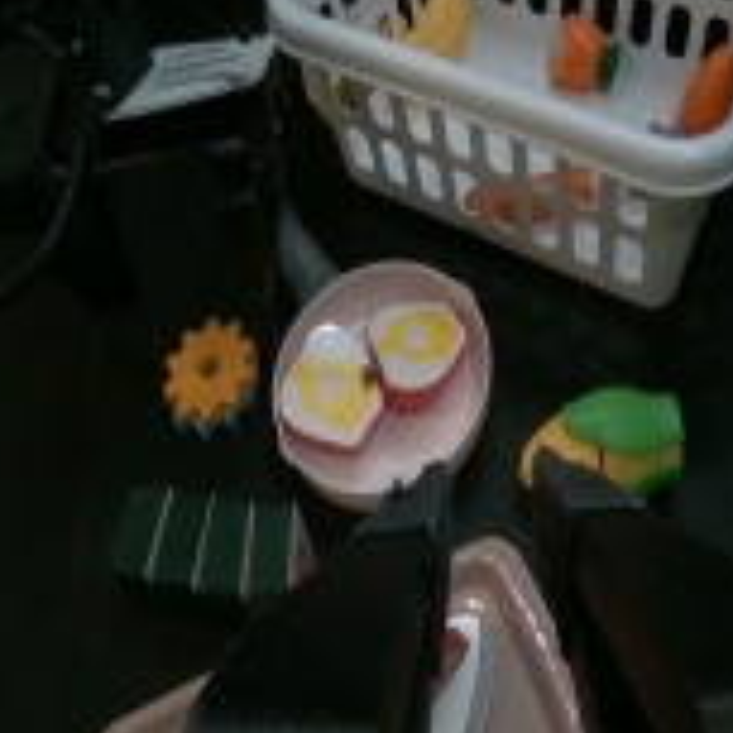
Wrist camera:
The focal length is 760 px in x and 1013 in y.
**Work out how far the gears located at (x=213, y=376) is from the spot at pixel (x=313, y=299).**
0.068 m.

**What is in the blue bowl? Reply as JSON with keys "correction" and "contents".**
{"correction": "the bowl is pink, not blue", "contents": "two toy pieces with white and yellow faces"}

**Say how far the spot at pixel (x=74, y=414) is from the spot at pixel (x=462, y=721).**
0.283 m.

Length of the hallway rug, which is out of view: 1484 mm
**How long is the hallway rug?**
The hallway rug is 1484 mm long.

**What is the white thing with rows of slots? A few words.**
A plastic basket

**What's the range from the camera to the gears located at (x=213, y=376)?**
0.455 m.

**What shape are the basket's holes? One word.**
Oval

